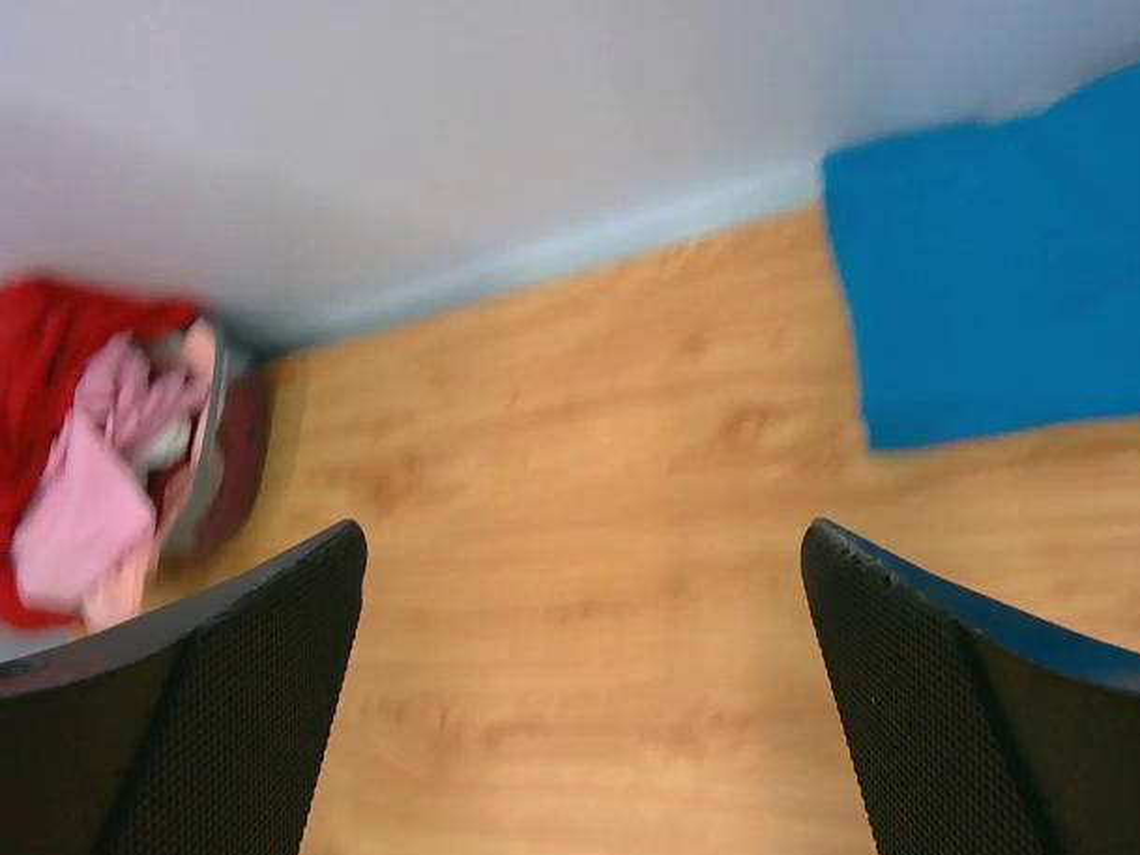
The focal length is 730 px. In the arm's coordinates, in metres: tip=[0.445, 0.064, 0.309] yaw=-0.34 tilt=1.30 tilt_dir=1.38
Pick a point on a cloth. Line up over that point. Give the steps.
Cloth: at (1017, 257)
Where the gripper would land: (855, 670)
Offset right in the picture ≈ 0.118 m
Offset up in the picture ≈ 0.206 m
Picture right, in the arm's axes = (cos(yaw), sin(yaw)) = (cos(-0.34), sin(-0.34)) = (0.943, -0.333)
Picture up, in the arm's axes = (-sin(yaw), cos(yaw)) = (0.333, 0.943)
Move = offset right × picture right + offset up × picture up = 0.118 × (0.943, -0.333) + 0.206 × (0.333, 0.943) = (0.180, 0.155) m
New position = tip + move = (0.445, 0.064) + (0.180, 0.155) = (0.625, 0.219) m
Distance to move = √(0.180² + 0.155²) = 0.238 m
Already lined up (within 0.02 m)? 0.238 ≥ 0.02, so no
